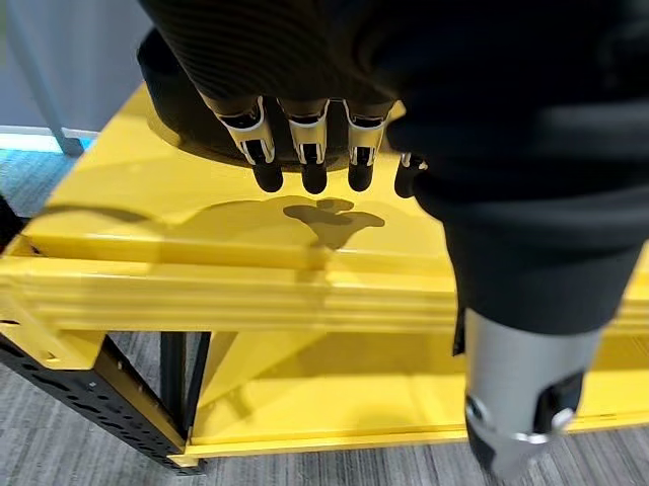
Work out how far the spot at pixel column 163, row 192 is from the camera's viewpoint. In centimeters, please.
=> 16.4
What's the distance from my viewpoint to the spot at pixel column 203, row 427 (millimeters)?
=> 372
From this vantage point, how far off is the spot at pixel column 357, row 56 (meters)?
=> 0.061
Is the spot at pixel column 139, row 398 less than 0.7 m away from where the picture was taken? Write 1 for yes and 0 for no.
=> 1
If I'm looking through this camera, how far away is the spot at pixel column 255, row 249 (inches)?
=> 5.9
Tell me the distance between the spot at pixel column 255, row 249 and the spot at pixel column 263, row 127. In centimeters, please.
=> 5.4
